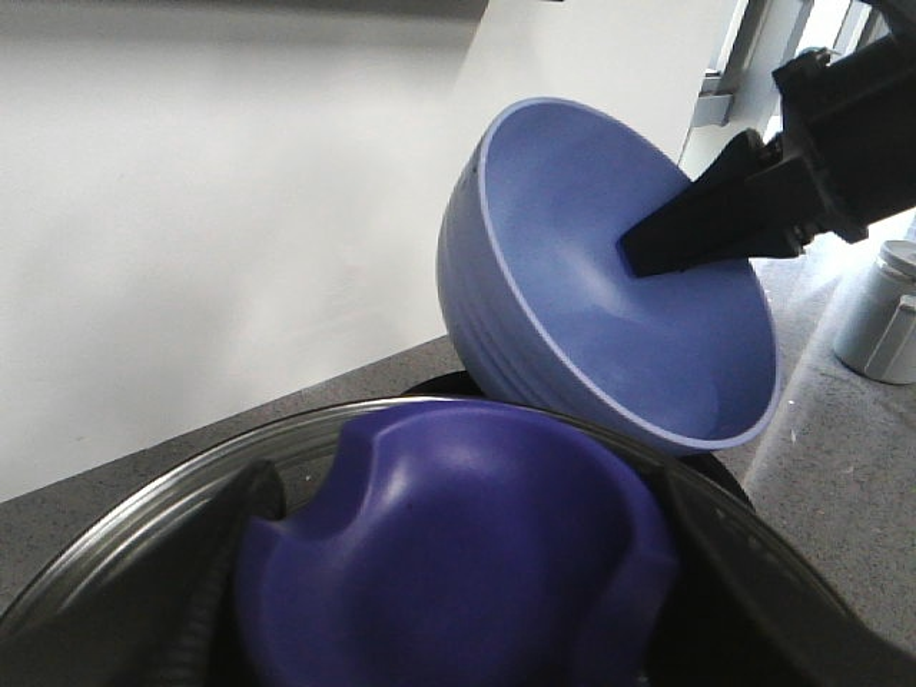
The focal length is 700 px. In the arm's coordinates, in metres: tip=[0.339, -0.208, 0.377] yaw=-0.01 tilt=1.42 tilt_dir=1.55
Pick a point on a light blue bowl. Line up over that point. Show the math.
Light blue bowl: pixel (666, 358)
Where the gripper would land: (456, 515)
Offset right in the picture ≈ 0.098 m
Offset up in the picture ≈ 0.163 m
Picture right, in the arm's axes = (cos(yaw), sin(yaw)) = (cos(-0.01), sin(-0.01)) = (1.000, -0.010)
Picture up, in the arm's axes = (-sin(yaw), cos(yaw)) = (0.010, 1.000)
Move = offset right × picture right + offset up × picture up = 0.098 × (1.000, -0.010) + 0.163 × (0.010, 1.000) = (0.100, 0.162) m
Goal = tip + move = (0.339, -0.208) + (0.100, 0.162) = (0.439, -0.046) m
Length of the move = √(0.100² + 0.162²) = 0.190 m
Lined up to begin with (within 0.02 m)? 0.190 ≥ 0.02, so no
